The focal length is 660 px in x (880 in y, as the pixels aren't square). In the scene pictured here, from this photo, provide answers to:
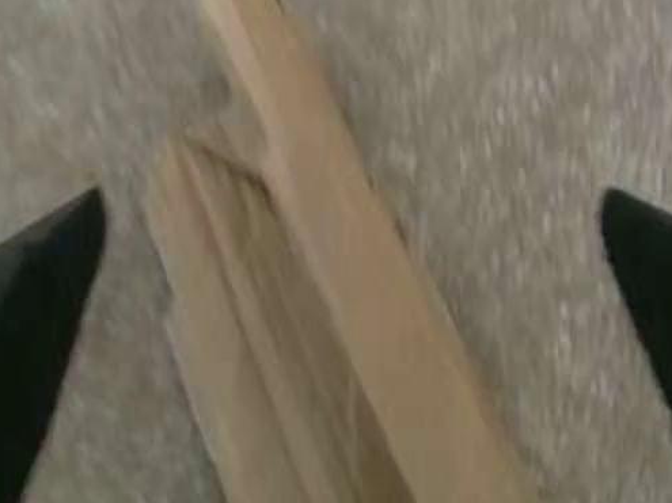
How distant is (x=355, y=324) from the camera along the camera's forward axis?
8.38 inches

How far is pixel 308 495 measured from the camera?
0.667 feet

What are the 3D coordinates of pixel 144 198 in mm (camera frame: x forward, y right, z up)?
(219, -65, 13)

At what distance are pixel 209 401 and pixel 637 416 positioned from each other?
5.24 inches

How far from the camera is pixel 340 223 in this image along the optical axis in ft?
0.71

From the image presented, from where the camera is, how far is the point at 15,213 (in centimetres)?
21.8

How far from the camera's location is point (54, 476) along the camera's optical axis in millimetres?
203

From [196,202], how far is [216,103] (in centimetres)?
2.7

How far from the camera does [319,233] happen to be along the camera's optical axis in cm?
21.7

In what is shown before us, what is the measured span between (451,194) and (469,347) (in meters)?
0.04

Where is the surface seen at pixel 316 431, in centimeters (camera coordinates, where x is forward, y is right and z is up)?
(20.8, -0.6, -4.2)

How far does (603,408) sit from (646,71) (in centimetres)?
8.8

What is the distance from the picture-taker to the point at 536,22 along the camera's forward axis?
0.23m

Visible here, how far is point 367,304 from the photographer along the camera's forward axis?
0.21 metres

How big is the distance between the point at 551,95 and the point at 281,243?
0.10 m

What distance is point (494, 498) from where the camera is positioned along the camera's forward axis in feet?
0.67

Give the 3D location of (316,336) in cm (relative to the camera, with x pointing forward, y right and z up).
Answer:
(21.2, -0.6, -2.0)
